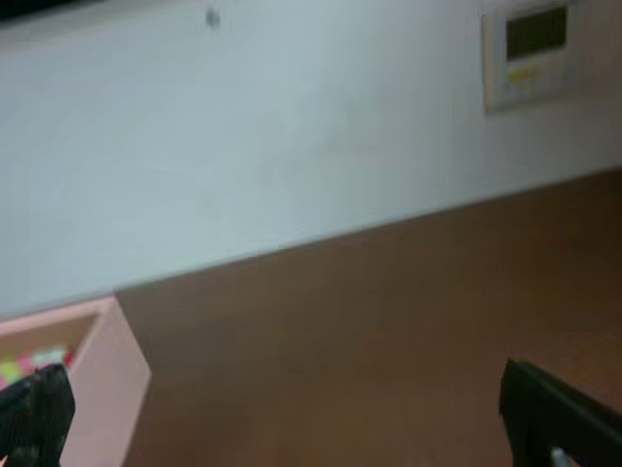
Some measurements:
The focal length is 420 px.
> does the camera sit more than 870 mm from the surface at (390, 49)
Write 1 for yes and 0 for no.
0
> does the camera sit more than 300 mm from the surface at (283, 317)
Write 1 for yes and 0 for no.
1
> does the camera sit more than 1000 mm from the surface at (223, 39)
Write 1 for yes and 0 for no.
0
> does the camera sit more than 300 mm from the surface at (167, 103)
Write 1 for yes and 0 for no.
1
> does the camera sit more than 1000 mm from the surface at (357, 230)
Write 1 for yes and 0 for no.
0
